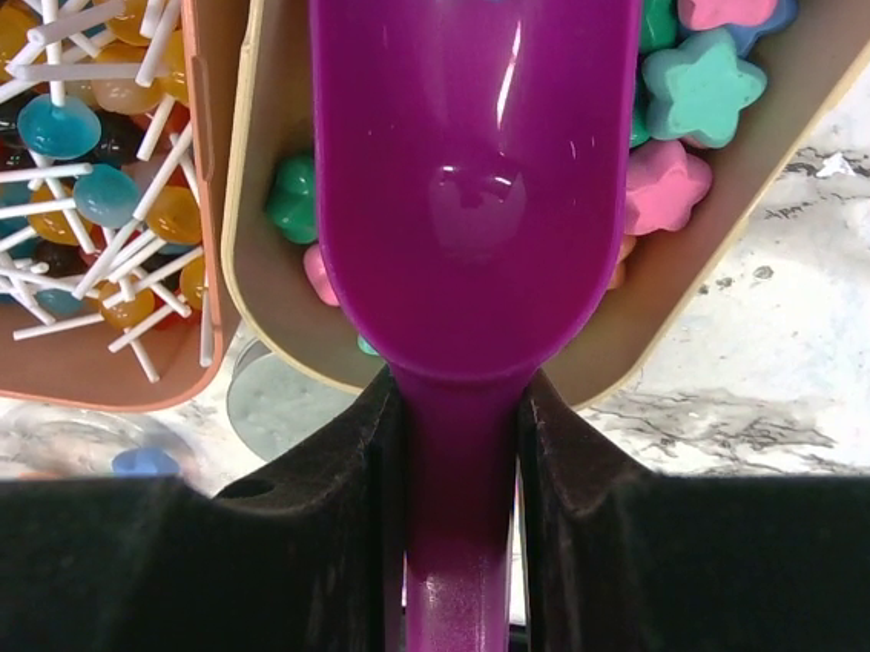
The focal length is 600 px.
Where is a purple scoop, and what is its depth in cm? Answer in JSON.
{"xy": [471, 115], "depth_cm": 11.7}
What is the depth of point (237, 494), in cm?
7.0
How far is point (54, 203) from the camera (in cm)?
14.4
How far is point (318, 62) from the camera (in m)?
0.10
